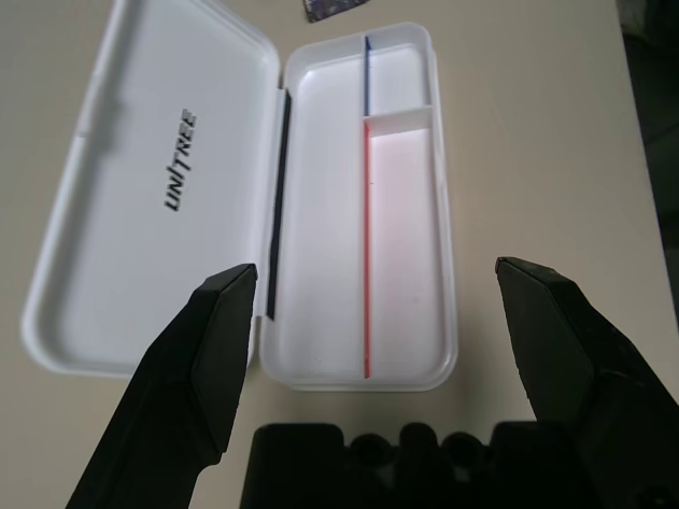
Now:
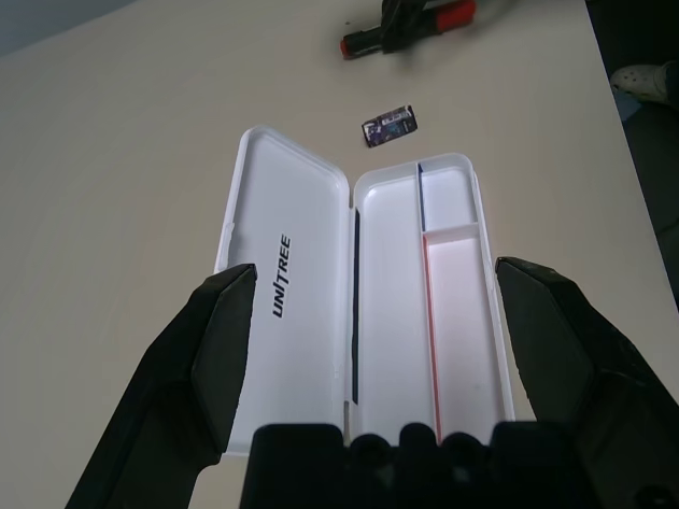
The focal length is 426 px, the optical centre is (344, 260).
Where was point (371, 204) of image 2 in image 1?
[308, 90]
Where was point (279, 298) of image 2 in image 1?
[175, 187]
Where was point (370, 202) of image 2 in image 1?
[307, 87]
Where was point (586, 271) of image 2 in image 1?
[555, 168]
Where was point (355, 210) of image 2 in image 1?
[286, 92]
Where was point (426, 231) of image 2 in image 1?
[369, 117]
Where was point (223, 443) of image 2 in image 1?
on the gripper
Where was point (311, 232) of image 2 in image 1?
[226, 113]
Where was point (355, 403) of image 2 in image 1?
[271, 318]
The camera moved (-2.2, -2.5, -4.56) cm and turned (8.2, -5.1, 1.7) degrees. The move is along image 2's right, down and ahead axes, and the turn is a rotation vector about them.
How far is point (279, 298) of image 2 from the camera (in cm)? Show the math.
Same point in image 1: (175, 187)
Lens distortion: small
Without the rotation = (175, 187) rotated by (-8.2, 5.1, -1.7) degrees = (218, 254)
Parallax in x = 218 − 279 = -61 px
Pixels from centre = 218 − 344 = -126 px
Depth = (focal length × move right − pixels from centre × move ahead) ÷ parallax = (426 × (-2.2) − (-126) × (-4.56)) ÷ (-61) = (-937.2 − 574.56) ÷ (-61) = -1511.76 ÷ (-61) = 24.8 cm
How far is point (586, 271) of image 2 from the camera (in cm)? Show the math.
Same point in image 1: (555, 168)
Lens distortion: small
Without the rotation = (555, 168) rotated by (-8.2, 5.1, -1.7) degrees = (597, 220)
Parallax in y = 220 − 271 = -51 px
Pixels from centre = 220 − 260 = -40 px
Depth = (focal length × move down − pixels from centre × move ahead) ÷ parallax = (426 × (-2.5) − (-40) × (-4.56)) ÷ (-51) = (-1065 − 182.4) ÷ (-51) = -1247.4 ÷ (-51) = 24.5 cm
